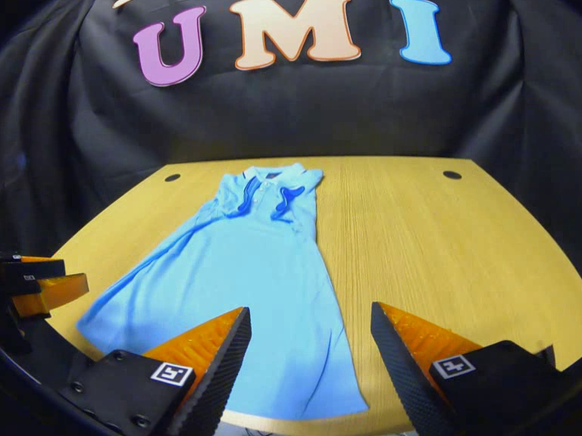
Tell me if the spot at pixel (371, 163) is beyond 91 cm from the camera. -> nope
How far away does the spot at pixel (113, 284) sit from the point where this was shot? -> 32.9 cm
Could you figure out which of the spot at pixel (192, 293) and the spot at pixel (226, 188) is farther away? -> the spot at pixel (226, 188)
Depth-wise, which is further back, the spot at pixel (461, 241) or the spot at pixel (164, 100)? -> the spot at pixel (164, 100)
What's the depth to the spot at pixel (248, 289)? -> 32.4 cm
